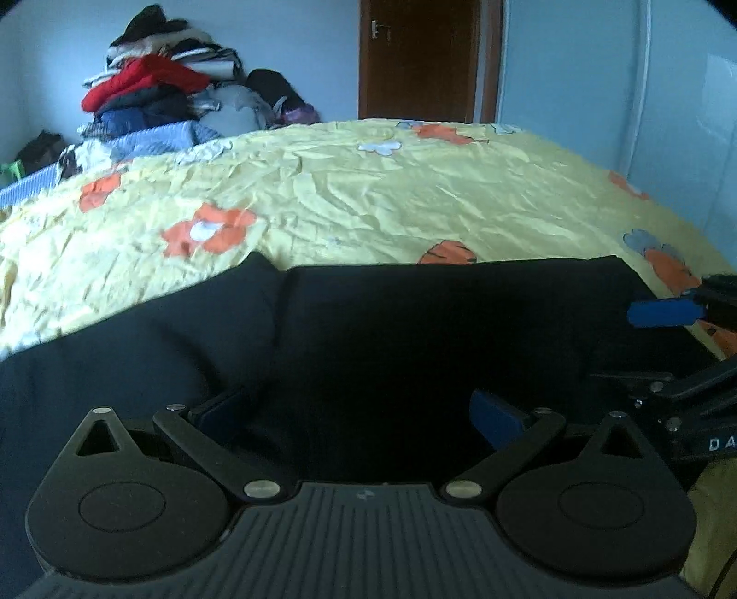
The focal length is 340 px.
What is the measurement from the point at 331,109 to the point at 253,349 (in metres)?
2.376

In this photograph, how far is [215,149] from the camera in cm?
48.5

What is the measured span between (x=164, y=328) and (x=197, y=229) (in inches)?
5.63

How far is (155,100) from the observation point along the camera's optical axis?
116.4 cm

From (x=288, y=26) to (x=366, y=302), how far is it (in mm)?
2369

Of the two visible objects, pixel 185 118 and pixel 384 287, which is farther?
pixel 185 118

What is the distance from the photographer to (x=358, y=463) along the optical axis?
0.123m

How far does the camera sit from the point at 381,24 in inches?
66.75

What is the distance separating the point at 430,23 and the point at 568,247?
2449mm

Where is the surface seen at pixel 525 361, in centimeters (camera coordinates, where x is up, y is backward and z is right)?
(-2.5, -15.8, 7.9)

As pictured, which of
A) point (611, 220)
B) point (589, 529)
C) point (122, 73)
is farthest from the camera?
point (122, 73)

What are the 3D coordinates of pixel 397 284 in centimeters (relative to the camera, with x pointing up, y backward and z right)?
(1.5, -19.8, 1.8)

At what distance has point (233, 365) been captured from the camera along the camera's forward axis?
0.502ft

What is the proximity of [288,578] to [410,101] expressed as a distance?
258.5 centimetres

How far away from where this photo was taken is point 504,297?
0.190 meters

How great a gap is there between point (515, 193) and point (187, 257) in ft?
1.069

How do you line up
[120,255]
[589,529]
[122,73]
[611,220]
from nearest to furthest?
[589,529] < [120,255] < [611,220] < [122,73]

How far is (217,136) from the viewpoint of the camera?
0.804 metres

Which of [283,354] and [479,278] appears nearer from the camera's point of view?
[283,354]

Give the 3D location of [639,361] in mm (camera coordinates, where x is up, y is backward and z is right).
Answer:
(-29, -153, 159)

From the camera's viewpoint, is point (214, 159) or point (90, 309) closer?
point (90, 309)

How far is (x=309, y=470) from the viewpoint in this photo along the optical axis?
12.0 centimetres

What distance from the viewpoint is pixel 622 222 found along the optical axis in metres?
0.303
